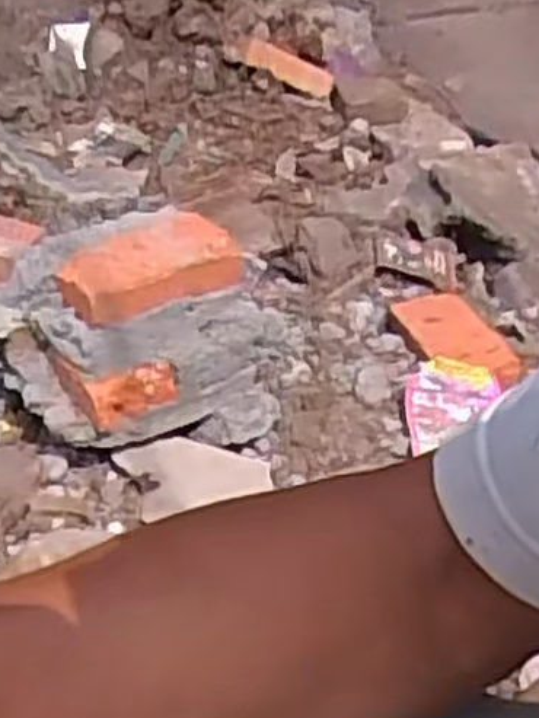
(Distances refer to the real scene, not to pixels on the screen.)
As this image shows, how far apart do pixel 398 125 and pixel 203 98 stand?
312 mm

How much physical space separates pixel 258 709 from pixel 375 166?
1368 millimetres

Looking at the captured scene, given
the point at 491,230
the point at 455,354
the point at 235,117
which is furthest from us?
the point at 235,117

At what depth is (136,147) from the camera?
1534mm

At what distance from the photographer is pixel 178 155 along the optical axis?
154.0cm

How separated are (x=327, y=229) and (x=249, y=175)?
0.567ft

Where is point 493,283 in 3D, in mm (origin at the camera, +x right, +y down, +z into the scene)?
(272, -92, 1376)

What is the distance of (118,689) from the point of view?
0.303 meters

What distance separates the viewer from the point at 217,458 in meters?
0.984

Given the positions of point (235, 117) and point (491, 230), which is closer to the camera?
point (491, 230)

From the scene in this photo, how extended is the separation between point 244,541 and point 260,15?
169.4 centimetres

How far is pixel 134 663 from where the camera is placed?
0.305 metres

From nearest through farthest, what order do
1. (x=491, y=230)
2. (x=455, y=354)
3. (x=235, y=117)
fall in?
(x=455, y=354), (x=491, y=230), (x=235, y=117)

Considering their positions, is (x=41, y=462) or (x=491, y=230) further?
(x=491, y=230)

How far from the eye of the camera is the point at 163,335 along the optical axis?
0.951 metres

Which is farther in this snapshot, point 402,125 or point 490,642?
point 402,125

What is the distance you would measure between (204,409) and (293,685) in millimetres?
682

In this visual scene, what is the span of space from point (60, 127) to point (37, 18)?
247 mm

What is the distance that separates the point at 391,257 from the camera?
1.360 metres

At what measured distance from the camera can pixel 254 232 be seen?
136.7cm

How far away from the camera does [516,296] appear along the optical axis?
53.11 inches

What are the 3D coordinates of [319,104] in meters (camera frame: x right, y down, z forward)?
(0.076, -0.396, 1.731)

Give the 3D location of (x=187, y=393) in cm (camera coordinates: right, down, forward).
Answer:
(-7.4, 3.1, 97.8)
